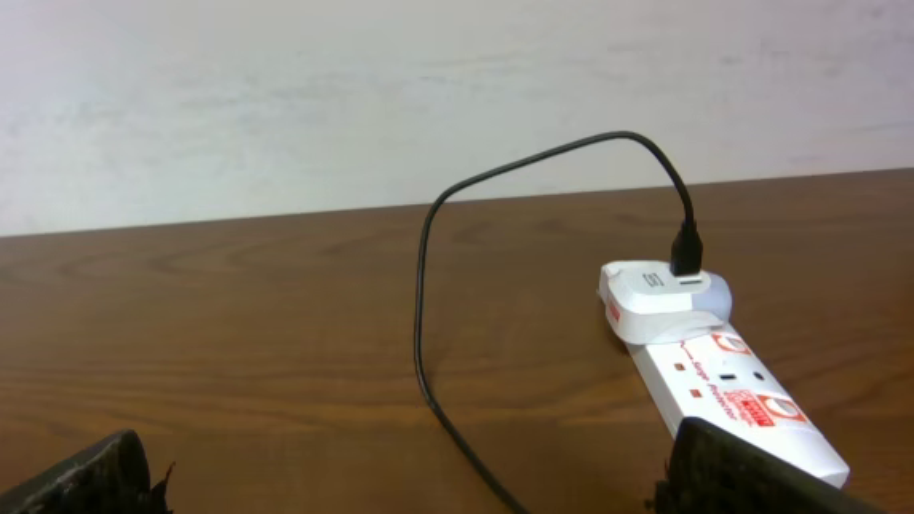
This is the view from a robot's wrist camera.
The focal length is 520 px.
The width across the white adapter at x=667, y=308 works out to 0.05m.
